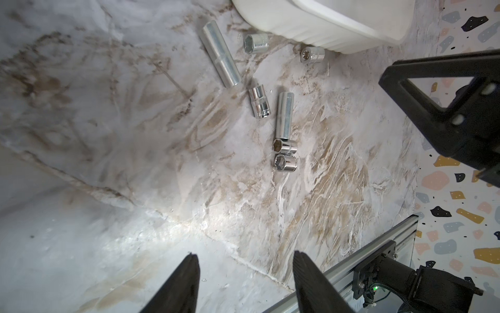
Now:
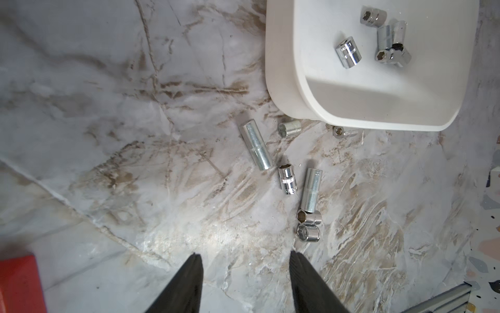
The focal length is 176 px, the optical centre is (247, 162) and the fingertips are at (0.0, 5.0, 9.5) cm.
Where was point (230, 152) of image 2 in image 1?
[192, 66]
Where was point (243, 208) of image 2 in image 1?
[214, 136]
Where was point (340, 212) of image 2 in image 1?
[313, 146]
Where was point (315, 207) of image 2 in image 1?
[290, 137]
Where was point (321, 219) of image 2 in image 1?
[296, 150]
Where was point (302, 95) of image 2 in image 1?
out of view
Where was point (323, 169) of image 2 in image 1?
[294, 98]
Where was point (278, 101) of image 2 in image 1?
[243, 3]
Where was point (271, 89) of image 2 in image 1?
out of view
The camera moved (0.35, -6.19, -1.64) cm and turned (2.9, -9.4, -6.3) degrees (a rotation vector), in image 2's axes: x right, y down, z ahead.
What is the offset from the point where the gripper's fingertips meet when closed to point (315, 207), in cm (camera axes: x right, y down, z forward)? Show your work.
Same point in image 1: (290, 137)
Lens distortion: small, but non-square pixels can throw off triangulation
Depth ≈ 20.6 cm
Right of the camera ≈ 8.0 cm
Down from the camera ≈ 4.9 cm
From the fingertips = (right, down, depth) - fingertips = (8.0, 4.9, 20.6) - (0.0, 5.0, 9.5) = (8.0, -0.1, 11.1) cm
Is that point where the fingertips would close? no
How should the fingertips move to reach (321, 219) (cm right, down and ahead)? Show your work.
Same point in image 1: (296, 150)
Lens distortion: small, but non-square pixels can throw off triangulation
Depth ≈ 21.3 cm
Right of the camera ≈ 9.0 cm
Down from the camera ≈ 6.4 cm
From the fingertips = (right, down, depth) - fingertips = (9.0, 6.4, 21.3) - (0.0, 5.0, 9.5) = (9.0, 1.4, 11.8) cm
Is that point where the fingertips would close? no
